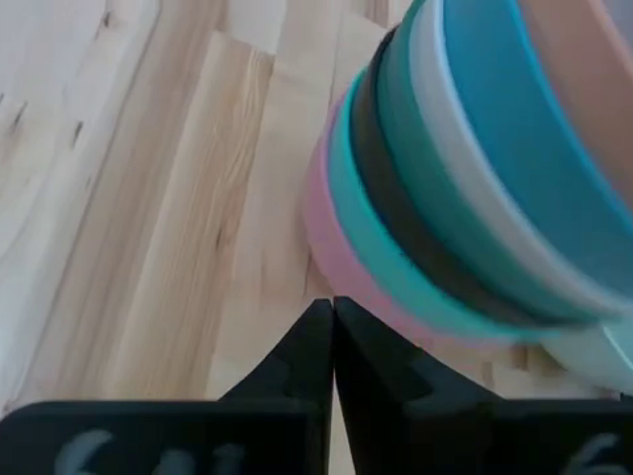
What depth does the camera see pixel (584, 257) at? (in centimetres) approximately 13.0 centimetres
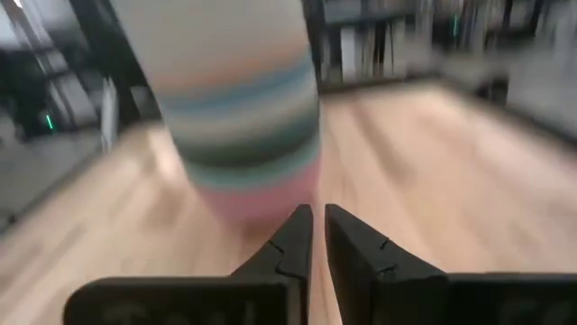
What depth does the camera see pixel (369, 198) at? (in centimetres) approximately 34.2 centimetres
